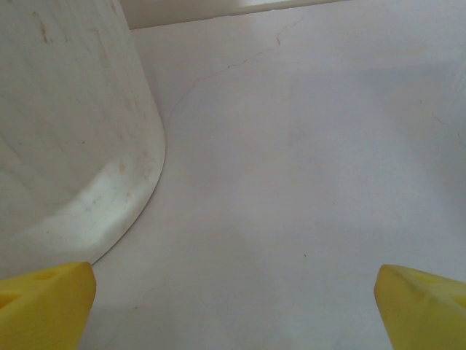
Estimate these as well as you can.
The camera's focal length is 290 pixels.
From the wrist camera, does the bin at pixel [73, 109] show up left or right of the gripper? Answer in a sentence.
Measured against the claw, the bin at pixel [73, 109] lies left.
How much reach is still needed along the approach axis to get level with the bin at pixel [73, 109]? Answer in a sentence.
The along-axis distance from the fingertips to the bin at pixel [73, 109] works out to 54 mm.
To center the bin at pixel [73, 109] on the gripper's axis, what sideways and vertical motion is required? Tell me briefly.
Shift 70 mm to the left and 42 mm up.
